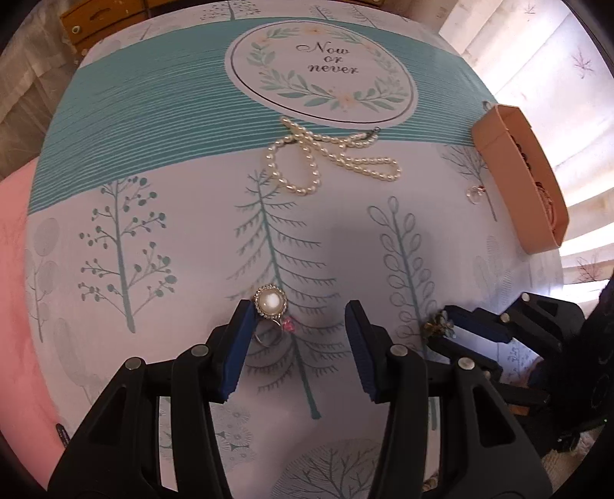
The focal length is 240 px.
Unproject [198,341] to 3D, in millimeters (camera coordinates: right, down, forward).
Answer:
(-59, 59, 119)

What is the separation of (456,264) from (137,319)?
9.04 inches

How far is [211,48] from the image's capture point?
0.571 ft

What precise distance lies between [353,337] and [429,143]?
0.596 feet

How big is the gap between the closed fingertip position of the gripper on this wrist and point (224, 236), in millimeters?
59

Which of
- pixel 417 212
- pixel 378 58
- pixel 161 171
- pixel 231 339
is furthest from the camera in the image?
pixel 378 58

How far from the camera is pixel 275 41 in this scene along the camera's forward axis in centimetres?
18.8

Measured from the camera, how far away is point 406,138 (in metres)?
0.177

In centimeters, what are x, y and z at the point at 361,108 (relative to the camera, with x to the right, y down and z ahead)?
(5.2, -11.4, 17.6)

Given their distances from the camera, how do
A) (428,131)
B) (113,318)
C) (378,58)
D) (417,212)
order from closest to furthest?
(113,318), (417,212), (428,131), (378,58)

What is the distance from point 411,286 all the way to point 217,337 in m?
0.125

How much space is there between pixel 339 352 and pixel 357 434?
69 mm

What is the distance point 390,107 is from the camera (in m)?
0.183

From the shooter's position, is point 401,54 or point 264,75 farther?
point 401,54

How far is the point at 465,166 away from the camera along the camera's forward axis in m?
0.184

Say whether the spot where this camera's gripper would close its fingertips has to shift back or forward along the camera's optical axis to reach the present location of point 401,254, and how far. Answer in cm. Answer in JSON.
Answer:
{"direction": "forward", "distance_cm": 1.9}

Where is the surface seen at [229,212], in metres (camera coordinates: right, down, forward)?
(-0.043, -0.017, 0.139)

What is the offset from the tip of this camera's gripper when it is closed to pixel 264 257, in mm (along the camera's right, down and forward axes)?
(-21, -25, 5)

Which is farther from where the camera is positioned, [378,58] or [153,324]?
[378,58]

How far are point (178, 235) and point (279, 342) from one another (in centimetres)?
8.8

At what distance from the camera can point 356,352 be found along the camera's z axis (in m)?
0.093

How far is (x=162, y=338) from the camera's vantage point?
0.115 metres

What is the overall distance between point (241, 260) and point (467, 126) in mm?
283

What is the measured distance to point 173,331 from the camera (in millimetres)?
117

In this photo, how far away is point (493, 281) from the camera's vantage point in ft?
0.526

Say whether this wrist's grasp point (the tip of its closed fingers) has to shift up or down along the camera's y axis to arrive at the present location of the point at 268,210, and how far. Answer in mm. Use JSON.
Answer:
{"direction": "up", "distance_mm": 53}

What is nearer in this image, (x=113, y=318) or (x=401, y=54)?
(x=113, y=318)
